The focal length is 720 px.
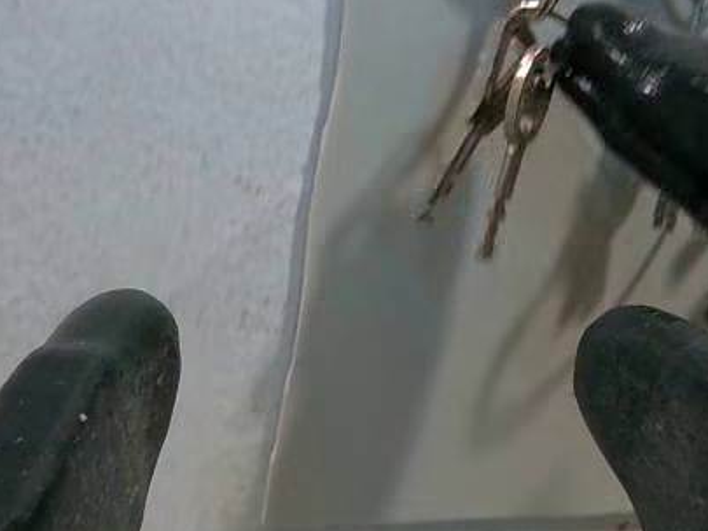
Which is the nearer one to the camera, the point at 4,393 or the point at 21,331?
the point at 4,393

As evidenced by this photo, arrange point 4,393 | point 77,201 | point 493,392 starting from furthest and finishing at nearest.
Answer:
point 493,392 > point 77,201 > point 4,393

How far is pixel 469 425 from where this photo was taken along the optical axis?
237mm

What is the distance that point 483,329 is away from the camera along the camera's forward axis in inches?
8.97

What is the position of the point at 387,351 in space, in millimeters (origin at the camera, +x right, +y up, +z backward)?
(10, -27, -221)

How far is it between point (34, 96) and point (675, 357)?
0.158 meters

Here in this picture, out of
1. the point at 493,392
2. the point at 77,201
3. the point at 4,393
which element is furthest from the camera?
the point at 493,392

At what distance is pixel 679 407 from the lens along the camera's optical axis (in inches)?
3.07

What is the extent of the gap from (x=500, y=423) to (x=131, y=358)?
18.2 centimetres

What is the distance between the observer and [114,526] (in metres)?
0.075

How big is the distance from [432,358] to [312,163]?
0.074m

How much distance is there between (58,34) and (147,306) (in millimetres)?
108

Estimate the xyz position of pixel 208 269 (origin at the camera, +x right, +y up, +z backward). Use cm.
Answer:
(-4.1, -0.2, -19.9)

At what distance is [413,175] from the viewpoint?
8.16 inches

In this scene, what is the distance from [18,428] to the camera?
6.4 centimetres

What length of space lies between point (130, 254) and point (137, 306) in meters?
0.101

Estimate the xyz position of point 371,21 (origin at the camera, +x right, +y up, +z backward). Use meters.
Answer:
(0.005, 0.066, -0.193)

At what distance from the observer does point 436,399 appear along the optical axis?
0.756 ft

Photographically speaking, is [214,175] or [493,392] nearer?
[214,175]

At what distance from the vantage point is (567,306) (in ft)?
0.769

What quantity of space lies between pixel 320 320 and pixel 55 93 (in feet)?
0.313

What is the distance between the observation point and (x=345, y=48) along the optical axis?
19.3 centimetres

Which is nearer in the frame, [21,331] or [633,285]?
[21,331]
